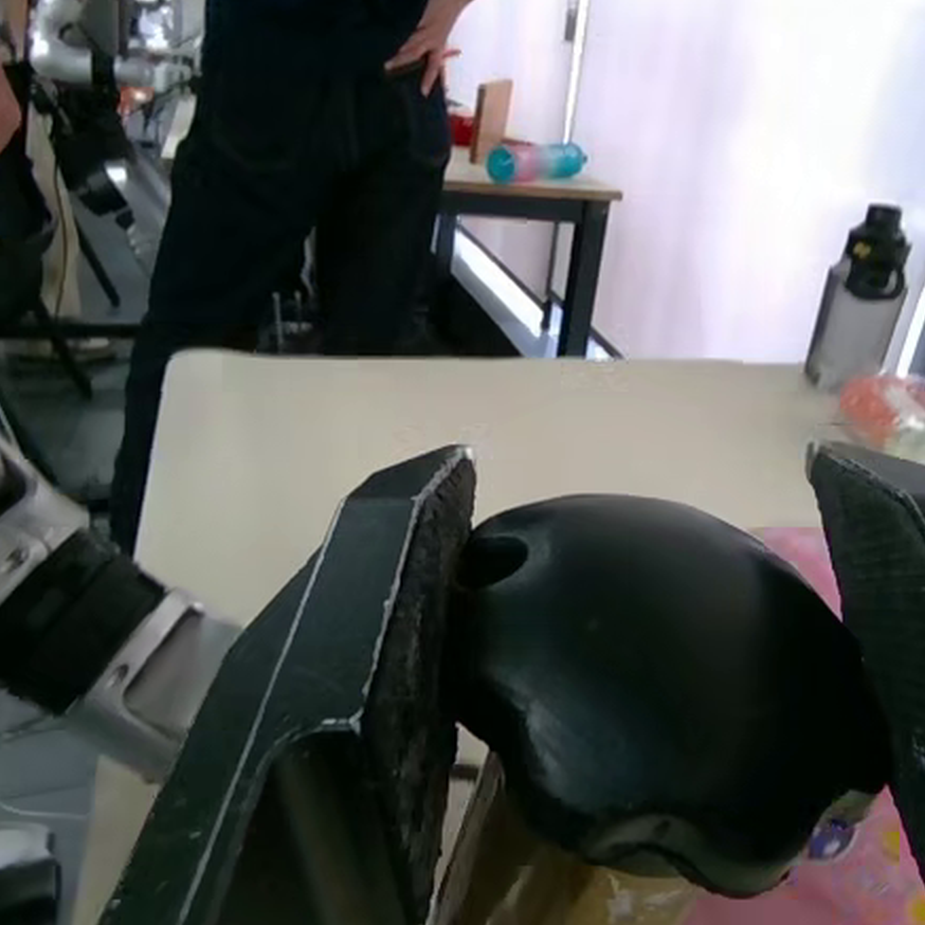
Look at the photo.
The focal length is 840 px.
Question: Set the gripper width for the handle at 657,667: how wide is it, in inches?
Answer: about 1.6 in

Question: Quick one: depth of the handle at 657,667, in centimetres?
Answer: about 7.1 cm

